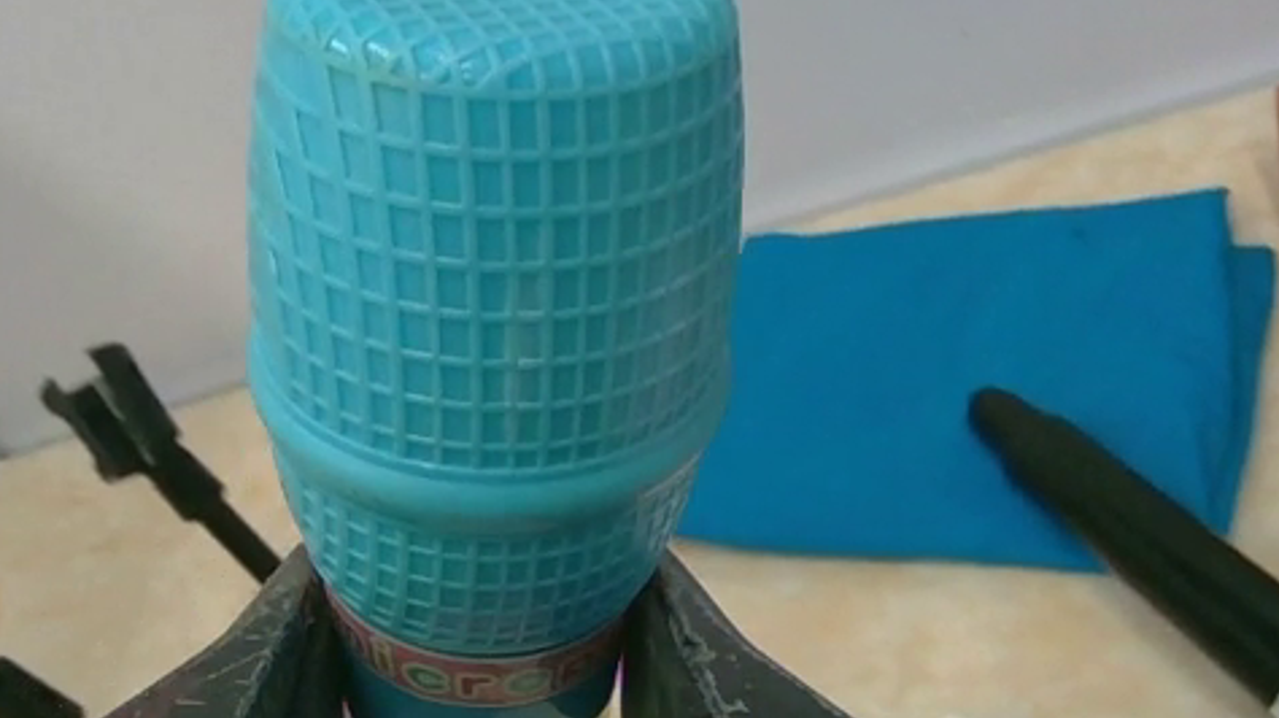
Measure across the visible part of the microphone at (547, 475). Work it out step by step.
Actual size ≈ 3.6 cm
Opposite edges: (279, 475), (692, 475)
Size in the image = 692 − 279 = 413 px
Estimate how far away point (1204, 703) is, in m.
0.39
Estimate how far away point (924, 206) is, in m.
0.64
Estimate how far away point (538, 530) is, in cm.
9.8
